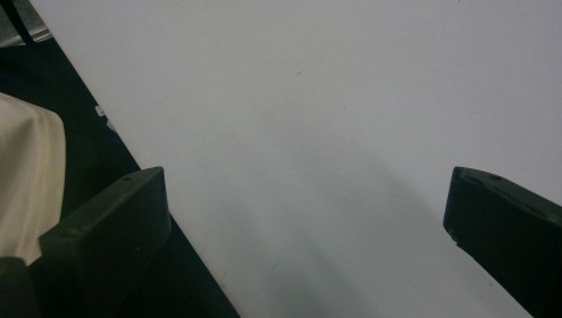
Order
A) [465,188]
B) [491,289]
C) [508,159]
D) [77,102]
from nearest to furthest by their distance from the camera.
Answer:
1. [465,188]
2. [491,289]
3. [508,159]
4. [77,102]

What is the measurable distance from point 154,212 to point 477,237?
94mm

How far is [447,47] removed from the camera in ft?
0.735

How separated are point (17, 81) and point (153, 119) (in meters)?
0.111

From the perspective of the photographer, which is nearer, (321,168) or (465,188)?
(465,188)

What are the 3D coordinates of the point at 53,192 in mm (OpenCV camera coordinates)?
(-133, 20, 168)

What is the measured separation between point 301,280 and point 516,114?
180 millimetres

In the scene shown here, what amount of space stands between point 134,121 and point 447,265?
205mm

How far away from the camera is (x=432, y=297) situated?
14.0 cm

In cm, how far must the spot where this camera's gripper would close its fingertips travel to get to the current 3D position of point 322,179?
6.1

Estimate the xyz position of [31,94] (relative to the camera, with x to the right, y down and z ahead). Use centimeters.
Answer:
(-17.6, -4.5, 20.2)

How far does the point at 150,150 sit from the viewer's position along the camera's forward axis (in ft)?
0.594

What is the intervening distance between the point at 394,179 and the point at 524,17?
202 mm

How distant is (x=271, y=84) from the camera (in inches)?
8.15

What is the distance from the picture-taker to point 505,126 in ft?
0.616

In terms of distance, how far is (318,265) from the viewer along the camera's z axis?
5.81 inches

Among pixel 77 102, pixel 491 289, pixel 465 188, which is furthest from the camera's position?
pixel 77 102

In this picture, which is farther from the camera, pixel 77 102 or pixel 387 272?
pixel 77 102

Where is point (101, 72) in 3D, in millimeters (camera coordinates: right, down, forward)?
(-134, -65, 214)

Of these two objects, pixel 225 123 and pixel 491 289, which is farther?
pixel 225 123

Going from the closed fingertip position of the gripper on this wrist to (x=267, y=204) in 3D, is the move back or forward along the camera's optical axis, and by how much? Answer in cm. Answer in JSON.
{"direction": "forward", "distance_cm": 5.1}

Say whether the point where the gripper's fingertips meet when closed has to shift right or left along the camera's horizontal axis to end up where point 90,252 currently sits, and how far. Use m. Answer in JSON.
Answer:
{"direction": "left", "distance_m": 0.046}

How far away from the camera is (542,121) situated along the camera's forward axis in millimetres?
189

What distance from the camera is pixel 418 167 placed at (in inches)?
6.85

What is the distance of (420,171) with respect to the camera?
0.173 metres

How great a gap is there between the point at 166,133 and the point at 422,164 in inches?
6.38

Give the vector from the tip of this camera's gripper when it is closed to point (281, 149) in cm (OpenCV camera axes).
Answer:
(-0.8, -1.3, 6.9)
